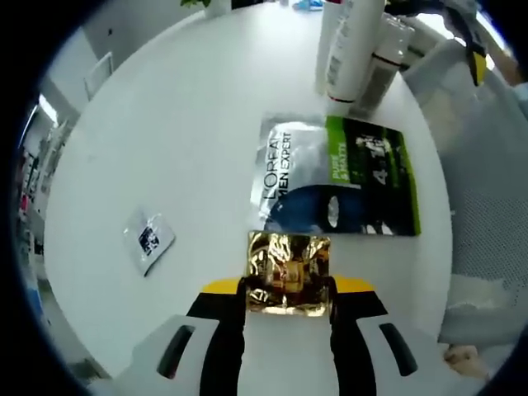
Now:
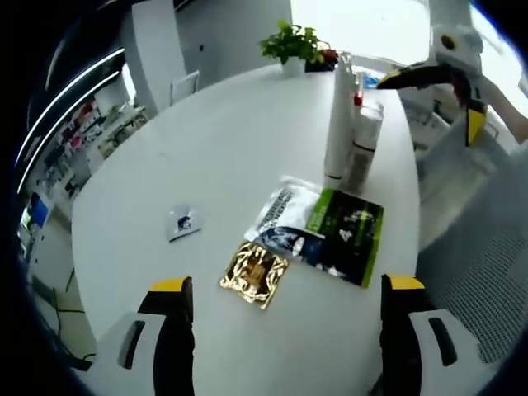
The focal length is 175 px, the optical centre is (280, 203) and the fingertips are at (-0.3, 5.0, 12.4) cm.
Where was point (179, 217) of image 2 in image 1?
[139, 234]
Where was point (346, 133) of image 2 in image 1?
[370, 42]
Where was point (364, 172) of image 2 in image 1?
[383, 91]
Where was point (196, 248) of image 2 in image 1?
[180, 269]
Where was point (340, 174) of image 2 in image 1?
[354, 96]
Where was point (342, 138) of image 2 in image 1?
[366, 48]
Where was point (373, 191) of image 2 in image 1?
[384, 114]
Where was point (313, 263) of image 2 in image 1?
[359, 227]
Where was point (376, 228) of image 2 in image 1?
[405, 159]
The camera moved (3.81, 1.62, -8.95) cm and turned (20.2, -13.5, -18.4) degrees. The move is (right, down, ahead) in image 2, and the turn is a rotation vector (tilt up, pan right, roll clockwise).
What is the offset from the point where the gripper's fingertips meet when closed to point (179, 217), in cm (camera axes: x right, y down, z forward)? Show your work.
In image 1: (139, 234)
Lens distortion: too large to triangulate
Depth by eye ≈ 24.2 cm
Right of the camera ≈ -15.9 cm
Down from the camera ≈ 2.2 cm
Offset = (right, down, depth) − fingertips = (-15.9, 2.2, 24.2) − (-0.3, 5.0, 12.4) = (-15.6, -2.8, 11.8) cm
Is that point where the fingertips would close? no
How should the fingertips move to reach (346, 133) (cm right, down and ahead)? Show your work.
In image 1: (370, 42)
Lens distortion: too large to triangulate
Depth by eye ≈ 16.6 cm
Right of the camera ≈ 7.0 cm
Down from the camera ≈ -7.4 cm
Offset = (right, down, depth) − fingertips = (7.0, -7.4, 16.6) − (-0.3, 5.0, 12.4) = (7.3, -12.4, 4.2) cm
Is that point where the fingertips would close? no
